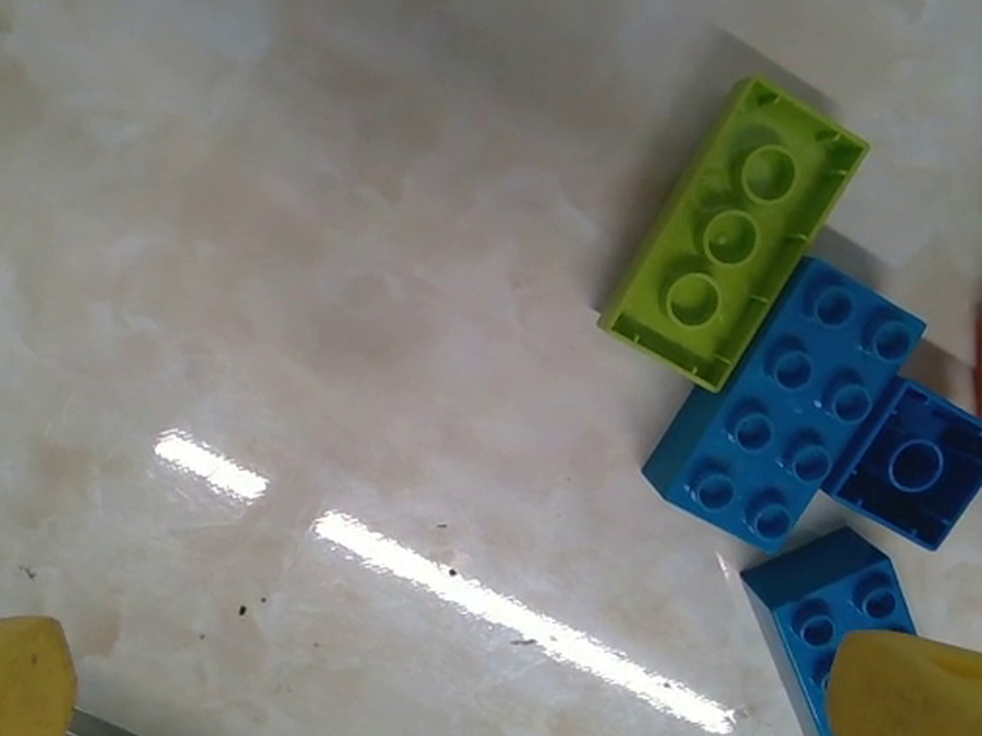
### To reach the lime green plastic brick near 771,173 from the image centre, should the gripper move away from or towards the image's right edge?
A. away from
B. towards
B. towards

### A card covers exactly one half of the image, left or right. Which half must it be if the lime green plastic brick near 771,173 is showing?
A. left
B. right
A. left

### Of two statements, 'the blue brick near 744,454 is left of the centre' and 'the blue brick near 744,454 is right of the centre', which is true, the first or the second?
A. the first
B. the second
B. the second

